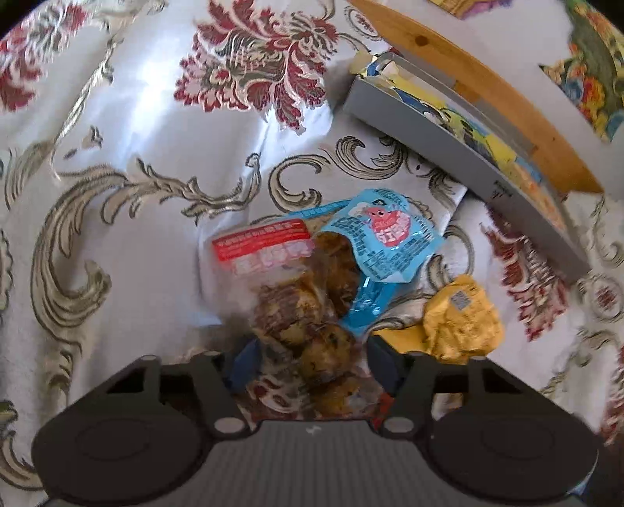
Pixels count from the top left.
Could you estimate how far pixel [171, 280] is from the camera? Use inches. Maybe 5.0 inches.
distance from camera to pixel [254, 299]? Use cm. Estimated at 15.0 centimeters.
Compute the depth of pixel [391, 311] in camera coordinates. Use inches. Depth: 7.0 inches.
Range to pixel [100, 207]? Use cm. I'd estimate 11.5 centimeters.
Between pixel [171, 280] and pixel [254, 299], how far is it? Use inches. Estimated: 1.8 inches.
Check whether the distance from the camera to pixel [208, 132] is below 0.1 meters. No
